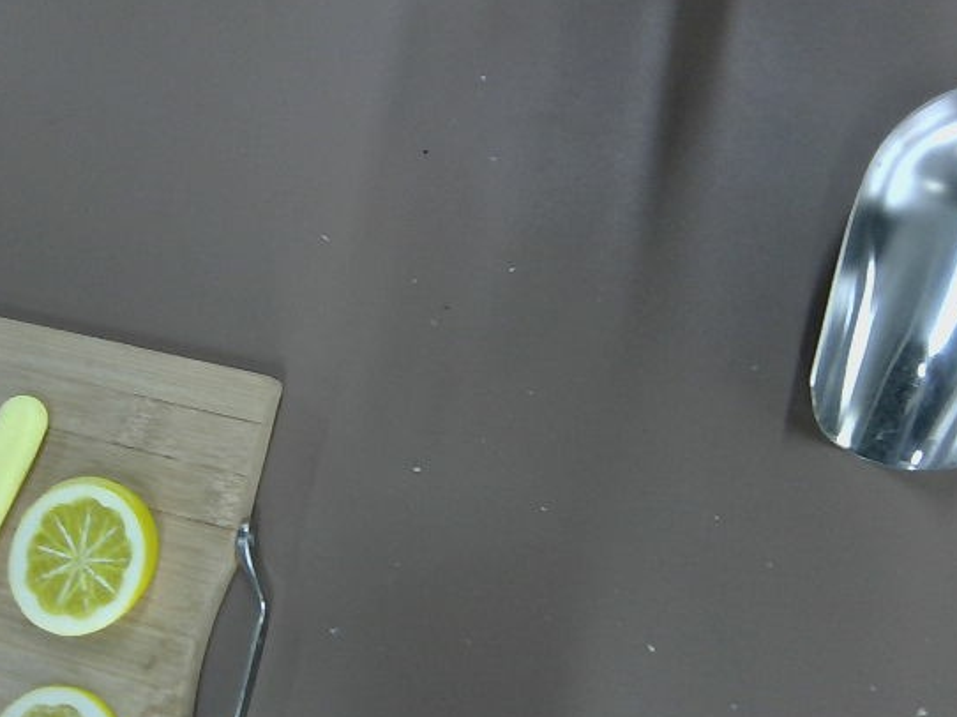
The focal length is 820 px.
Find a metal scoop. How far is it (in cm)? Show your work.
Location: (910, 377)
Endpoints: (910, 115), (910, 468)
Apparent size = 468 - 115 = 353 px
Actual size ≈ 13.4 cm
Distance = focal length · actual size / apparent size = 820 · 13.4 / 353 = 31.1 cm
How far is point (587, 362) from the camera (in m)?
0.347
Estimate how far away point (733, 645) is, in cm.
32.1
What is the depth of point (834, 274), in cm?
34.2
